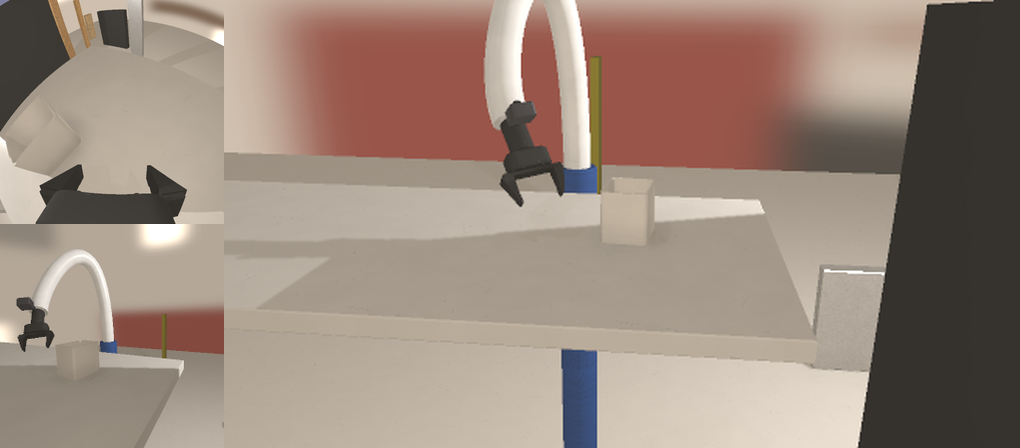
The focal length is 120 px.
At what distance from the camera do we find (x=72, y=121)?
0.24m

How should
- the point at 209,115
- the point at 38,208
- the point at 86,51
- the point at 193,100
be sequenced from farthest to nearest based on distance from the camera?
the point at 86,51
the point at 193,100
the point at 209,115
the point at 38,208

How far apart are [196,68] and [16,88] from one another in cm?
234.2

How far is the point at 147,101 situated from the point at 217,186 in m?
0.21

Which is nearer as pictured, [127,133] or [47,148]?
[47,148]

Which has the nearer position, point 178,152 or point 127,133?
point 178,152

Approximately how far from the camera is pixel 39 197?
158mm

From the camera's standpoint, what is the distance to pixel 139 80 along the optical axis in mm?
271

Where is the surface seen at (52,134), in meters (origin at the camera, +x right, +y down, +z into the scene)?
(-0.081, 0.028, 0.148)

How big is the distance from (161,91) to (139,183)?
0.622 ft

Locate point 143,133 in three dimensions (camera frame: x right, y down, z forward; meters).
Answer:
(0.053, 0.036, 0.197)

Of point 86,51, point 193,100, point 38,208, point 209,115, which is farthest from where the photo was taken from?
point 86,51

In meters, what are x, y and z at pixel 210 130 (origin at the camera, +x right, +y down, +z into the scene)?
(0.185, 0.031, 0.171)

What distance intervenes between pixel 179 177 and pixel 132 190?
2.96 inches

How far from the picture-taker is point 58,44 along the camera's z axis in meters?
0.56

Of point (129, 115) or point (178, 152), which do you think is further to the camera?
point (129, 115)

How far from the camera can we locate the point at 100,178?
167 millimetres

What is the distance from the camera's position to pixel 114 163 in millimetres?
176

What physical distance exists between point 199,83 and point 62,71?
1.336ft

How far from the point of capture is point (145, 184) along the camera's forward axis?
0.15 m

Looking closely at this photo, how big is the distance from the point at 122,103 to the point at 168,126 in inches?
3.92

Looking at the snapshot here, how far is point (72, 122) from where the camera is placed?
0.24m

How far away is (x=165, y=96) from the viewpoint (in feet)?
0.77
